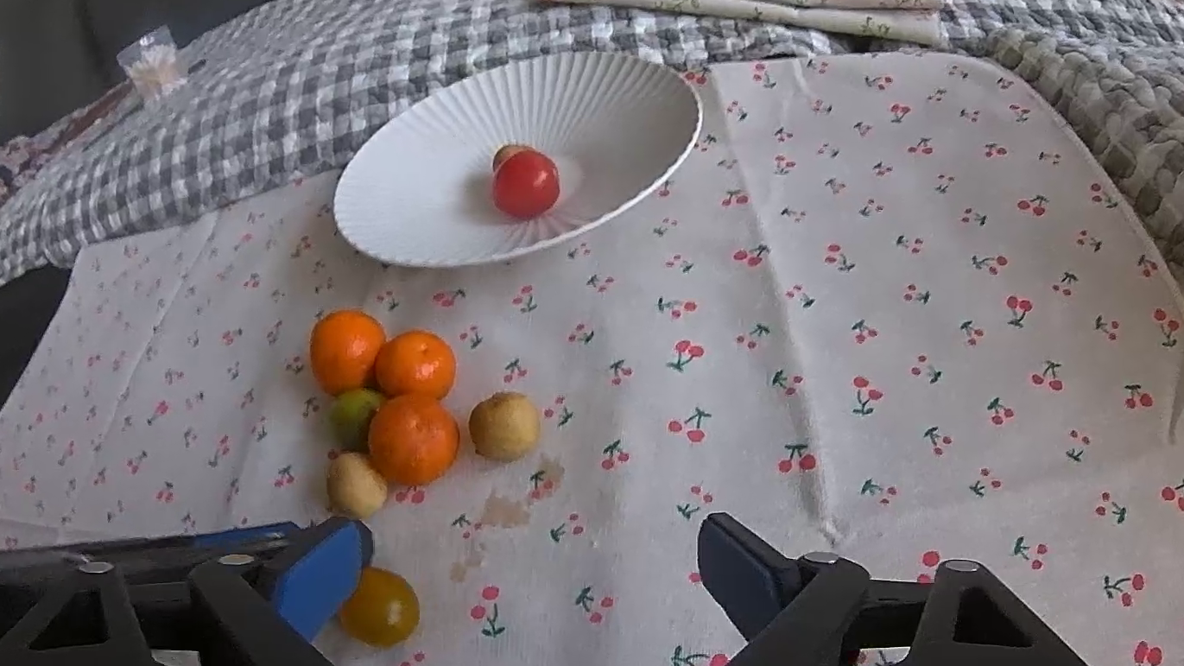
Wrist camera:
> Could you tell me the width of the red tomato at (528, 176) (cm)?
3.6 centimetres
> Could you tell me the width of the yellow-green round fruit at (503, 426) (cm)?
2.8 centimetres
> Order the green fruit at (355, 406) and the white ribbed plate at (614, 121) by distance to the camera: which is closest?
the green fruit
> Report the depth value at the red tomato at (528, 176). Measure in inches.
13.2 inches
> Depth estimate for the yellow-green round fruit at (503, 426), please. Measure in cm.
24.9 centimetres
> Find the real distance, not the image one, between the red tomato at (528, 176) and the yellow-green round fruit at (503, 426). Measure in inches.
6.0 inches
